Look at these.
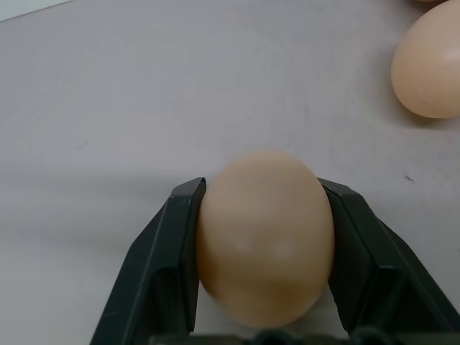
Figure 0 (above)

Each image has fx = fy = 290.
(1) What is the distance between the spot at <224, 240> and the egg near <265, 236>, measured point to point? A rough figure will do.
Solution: 1 cm.
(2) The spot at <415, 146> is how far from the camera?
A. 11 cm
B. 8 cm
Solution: A. 11 cm
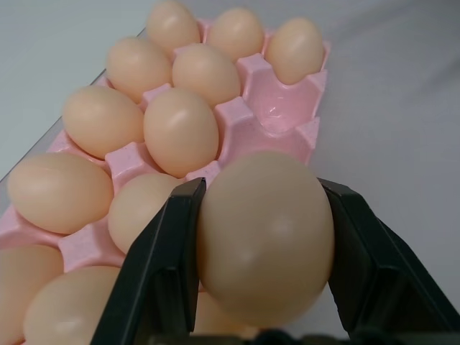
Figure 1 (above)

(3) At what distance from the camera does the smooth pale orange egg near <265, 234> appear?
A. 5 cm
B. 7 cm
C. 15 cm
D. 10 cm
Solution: B. 7 cm
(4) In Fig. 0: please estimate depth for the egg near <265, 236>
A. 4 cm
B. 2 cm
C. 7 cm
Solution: C. 7 cm
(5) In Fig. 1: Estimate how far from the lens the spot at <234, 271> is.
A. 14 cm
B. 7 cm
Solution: B. 7 cm
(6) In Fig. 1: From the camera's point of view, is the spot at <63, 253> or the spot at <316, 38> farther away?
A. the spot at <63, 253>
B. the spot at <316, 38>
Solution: B. the spot at <316, 38>
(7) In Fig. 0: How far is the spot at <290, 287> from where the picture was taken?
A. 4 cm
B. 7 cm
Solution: B. 7 cm
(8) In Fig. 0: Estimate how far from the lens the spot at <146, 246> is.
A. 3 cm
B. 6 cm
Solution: B. 6 cm
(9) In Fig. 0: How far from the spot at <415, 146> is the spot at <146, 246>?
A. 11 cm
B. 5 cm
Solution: A. 11 cm
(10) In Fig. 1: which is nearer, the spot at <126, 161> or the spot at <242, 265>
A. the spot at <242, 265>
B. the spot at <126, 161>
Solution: A. the spot at <242, 265>
